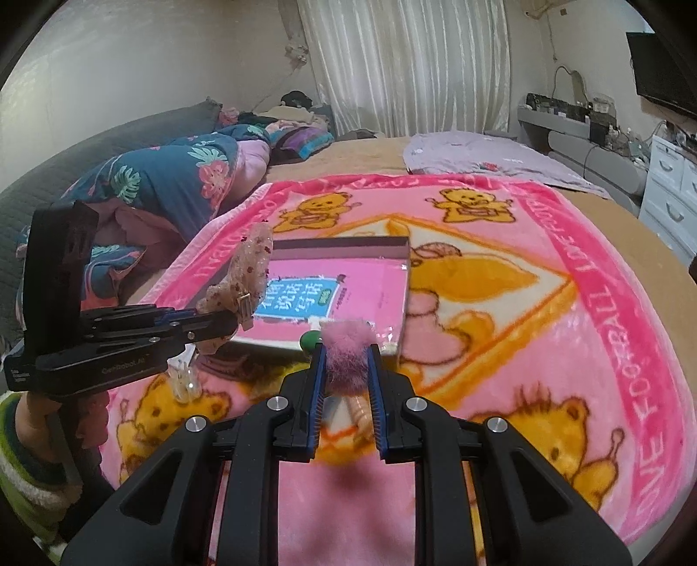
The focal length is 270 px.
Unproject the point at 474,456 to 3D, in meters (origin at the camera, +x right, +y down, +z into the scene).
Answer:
(0.039, 0.052, 0.062)

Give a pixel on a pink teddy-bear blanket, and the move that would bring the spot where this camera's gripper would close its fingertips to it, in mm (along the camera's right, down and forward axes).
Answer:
(545, 348), offset (226, 35, 107)

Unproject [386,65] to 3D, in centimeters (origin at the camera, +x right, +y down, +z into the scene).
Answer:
(39.9, -215.4, 192.0)

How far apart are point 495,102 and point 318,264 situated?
2.855 meters

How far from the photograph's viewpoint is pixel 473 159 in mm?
835

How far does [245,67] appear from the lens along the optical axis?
2.040m

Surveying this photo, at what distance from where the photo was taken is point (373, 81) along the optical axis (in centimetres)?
206.7

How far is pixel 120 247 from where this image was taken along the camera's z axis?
1.613 feet

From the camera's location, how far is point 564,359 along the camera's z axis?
21.6 centimetres

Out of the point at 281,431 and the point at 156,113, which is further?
the point at 156,113

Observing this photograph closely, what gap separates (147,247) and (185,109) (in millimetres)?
1733

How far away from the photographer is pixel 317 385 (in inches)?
3.53

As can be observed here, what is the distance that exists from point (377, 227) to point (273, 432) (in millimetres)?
483

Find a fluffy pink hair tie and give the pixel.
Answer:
(349,353)

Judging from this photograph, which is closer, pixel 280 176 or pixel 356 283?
pixel 356 283

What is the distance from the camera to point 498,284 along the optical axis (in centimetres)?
33.2

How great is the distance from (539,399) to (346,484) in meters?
0.195

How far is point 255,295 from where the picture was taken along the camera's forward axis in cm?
19.0

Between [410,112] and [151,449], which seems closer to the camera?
[151,449]

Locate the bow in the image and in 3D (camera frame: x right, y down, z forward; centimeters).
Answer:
(251, 266), at (-6.9, -1.5, 18.6)
